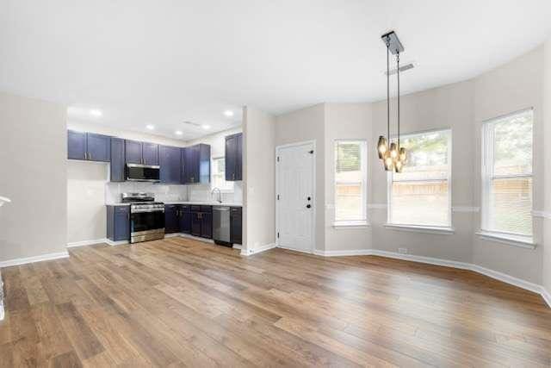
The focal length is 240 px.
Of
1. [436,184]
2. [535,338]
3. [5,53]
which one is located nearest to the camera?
[535,338]

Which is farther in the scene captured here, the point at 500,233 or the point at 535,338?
the point at 500,233

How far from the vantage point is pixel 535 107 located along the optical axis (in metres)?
2.96

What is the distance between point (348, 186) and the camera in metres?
4.71

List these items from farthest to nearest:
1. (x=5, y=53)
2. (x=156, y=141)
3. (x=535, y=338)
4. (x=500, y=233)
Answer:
(x=156, y=141) > (x=500, y=233) > (x=5, y=53) > (x=535, y=338)

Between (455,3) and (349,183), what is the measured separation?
3.01 metres

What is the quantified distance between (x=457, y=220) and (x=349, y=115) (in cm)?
252

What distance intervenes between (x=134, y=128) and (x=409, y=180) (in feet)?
20.8

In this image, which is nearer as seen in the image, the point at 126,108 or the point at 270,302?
the point at 270,302

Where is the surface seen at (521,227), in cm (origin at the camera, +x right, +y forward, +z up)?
(318, 314, -56)

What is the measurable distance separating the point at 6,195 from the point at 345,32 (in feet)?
18.3

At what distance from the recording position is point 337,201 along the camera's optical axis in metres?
4.69

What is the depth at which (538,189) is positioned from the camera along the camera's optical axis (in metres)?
2.91

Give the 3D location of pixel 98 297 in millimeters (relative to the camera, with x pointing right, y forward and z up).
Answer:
(-2054, 2818, -1319)

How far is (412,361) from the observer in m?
1.77

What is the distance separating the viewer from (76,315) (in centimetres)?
242

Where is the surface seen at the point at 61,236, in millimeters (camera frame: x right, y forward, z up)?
(-3907, 4434, -959)

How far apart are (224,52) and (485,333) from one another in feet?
12.5

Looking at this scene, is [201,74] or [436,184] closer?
[201,74]

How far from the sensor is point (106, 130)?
5.92 m

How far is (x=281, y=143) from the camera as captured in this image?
526cm

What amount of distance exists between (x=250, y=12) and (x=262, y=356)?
9.49ft

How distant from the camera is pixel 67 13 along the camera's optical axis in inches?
87.6
